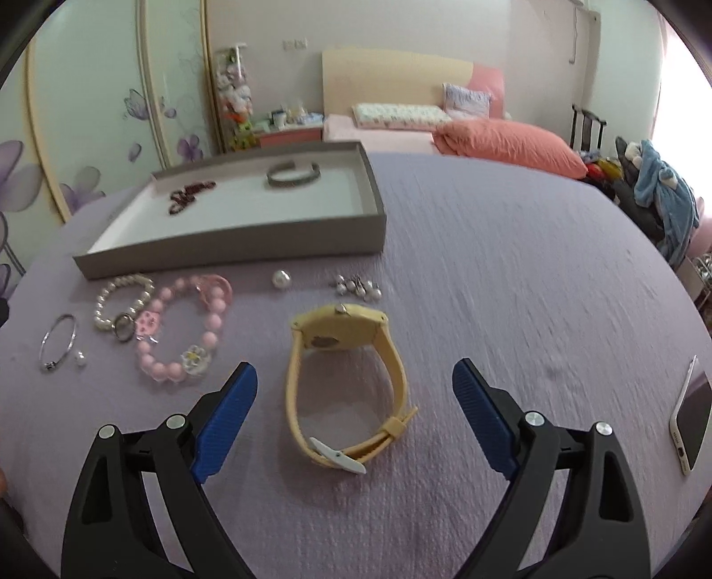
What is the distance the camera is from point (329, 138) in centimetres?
143.9

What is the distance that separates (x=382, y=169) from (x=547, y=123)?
9.210 ft

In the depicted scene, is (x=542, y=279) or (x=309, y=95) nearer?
(x=542, y=279)

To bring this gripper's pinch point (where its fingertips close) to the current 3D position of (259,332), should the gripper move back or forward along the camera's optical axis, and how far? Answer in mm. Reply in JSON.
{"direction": "forward", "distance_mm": 31}

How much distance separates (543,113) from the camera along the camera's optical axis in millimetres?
1774

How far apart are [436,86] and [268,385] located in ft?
7.621

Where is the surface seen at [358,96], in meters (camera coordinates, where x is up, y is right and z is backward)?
(1.451, 0.022, -1.707)

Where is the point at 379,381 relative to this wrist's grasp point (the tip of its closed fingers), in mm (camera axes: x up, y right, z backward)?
(-12, 11, -9)

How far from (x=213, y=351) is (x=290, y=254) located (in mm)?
91

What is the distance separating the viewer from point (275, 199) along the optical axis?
27.6 cm

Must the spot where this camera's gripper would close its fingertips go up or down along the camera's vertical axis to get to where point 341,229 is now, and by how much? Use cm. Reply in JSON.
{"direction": "up", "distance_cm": 7.8}

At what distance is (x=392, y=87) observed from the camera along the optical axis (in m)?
1.663

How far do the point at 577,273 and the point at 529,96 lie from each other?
268.2cm

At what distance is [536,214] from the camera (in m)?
0.269

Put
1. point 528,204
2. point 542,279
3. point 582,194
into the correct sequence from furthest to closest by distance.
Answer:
point 582,194
point 528,204
point 542,279

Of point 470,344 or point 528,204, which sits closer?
point 470,344

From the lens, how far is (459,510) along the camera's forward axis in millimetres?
87

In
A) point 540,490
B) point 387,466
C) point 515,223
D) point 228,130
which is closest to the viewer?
point 540,490

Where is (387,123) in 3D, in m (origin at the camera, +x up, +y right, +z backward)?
(1.046, 0.198, -1.505)

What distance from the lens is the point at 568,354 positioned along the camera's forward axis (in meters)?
0.141

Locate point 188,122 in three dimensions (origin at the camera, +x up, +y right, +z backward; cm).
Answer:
(110.5, -111.1, -132.7)

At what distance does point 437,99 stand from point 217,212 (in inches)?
85.81

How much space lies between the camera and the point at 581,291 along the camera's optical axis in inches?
7.14

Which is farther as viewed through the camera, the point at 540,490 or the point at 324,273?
the point at 324,273

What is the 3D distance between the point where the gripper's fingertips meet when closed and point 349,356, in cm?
2.0

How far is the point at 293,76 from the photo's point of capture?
1.599 m

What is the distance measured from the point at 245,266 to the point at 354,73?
6.867 feet
